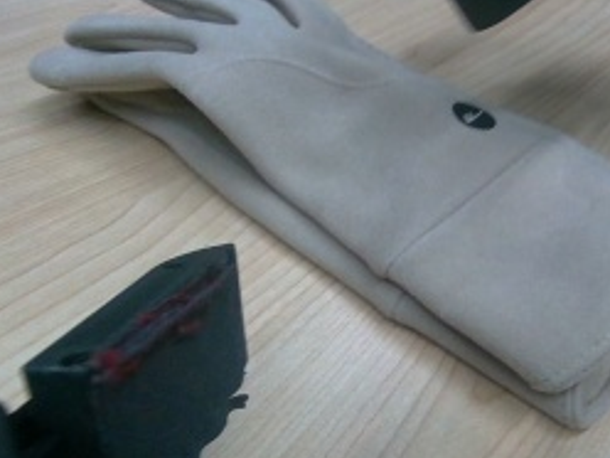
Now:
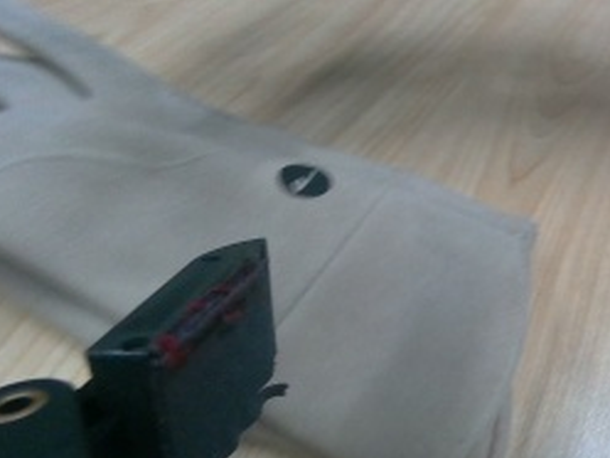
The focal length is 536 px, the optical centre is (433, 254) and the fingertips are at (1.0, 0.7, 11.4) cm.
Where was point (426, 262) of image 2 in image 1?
[574, 200]
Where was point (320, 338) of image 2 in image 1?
[467, 249]
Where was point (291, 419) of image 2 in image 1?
[441, 301]
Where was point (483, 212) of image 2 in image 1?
out of view
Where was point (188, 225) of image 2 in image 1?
[367, 136]
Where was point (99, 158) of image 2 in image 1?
[306, 69]
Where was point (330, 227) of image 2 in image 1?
[491, 156]
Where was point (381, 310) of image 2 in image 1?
[529, 232]
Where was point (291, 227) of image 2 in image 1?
[458, 149]
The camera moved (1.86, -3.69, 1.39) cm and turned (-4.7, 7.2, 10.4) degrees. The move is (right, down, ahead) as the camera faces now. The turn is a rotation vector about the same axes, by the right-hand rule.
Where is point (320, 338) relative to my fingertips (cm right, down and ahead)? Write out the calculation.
In image 1: (467, 249)
Lens distortion: small
Corrected for the turn = (467, 249) rotated by (4.7, -7.2, -10.4) degrees = (394, 205)
Disparity in y = 205 - 338 = -133 px
Pixels from centre = 205 - 254 = -49 px
Depth = (focal length · move down - pixels from centre · move ahead) / disparity = (536 · (-3.69) - (-49) · 1.39) / (-133) = (-1977.84 - (-68.11)) / (-133) = -1909.73 / (-133) = 14.4 cm
Right of the camera = (x - centre x) · depth / focal length = (320 - 433) · 14.4 / 536 = -3.0 cm
Down from the camera = (y - centre y) · depth / focal length = (338 - 254) · 14.4 / 536 = 2.3 cm
From the fingertips = (right, down, depth) - fingertips = (-3.0, 2.3, 14.4) - (1.0, 0.7, 11.4) = (-4.0, 1.6, 3.0) cm
Between the fingers? no
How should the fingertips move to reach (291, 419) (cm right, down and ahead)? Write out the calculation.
In image 1: (441, 301)
Lens distortion: small
Corrected for the turn = (441, 301) rotated by (4.7, -7.2, -10.4) degrees = (378, 261)
Disparity in y = 261 - 419 = -158 px
Pixels from centre = 261 - 254 = 7 px
Depth = (focal length · move down - pixels from centre · move ahead) / disparity = (536 · (-3.69) - 7 · 1.39) / (-158) = (-1977.84 - 9.73) / (-158) = -1987.57 / (-158) = 12.6 cm
Right of the camera = (x - centre x) · depth / focal length = (291 - 433) · 12.6 / 536 = -3.3 cm
Down from the camera = (y - centre y) · depth / focal length = (419 - 254) · 12.6 / 536 = 3.9 cm
From the fingertips = (right, down, depth) - fingertips = (-3.3, 3.9, 12.6) - (1.0, 0.7, 11.4) = (-4.3, 3.2, 1.2) cm
Between the fingers? no
